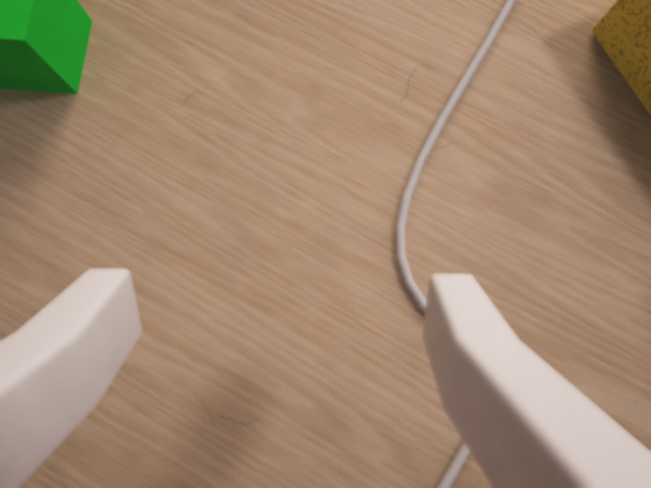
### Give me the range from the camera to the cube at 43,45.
I'd estimate 16.0 cm.

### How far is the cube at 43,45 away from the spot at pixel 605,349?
Around 22.8 cm, point to point.

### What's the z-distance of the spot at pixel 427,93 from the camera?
Maybe 18.5 cm.

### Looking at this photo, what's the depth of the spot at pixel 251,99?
Looks like 18.4 cm.

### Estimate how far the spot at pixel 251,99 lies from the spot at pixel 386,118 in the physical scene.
roughly 5.5 cm

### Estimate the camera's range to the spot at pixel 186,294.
Approximately 16.8 cm.

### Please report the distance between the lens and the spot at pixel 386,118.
About 18.3 cm.

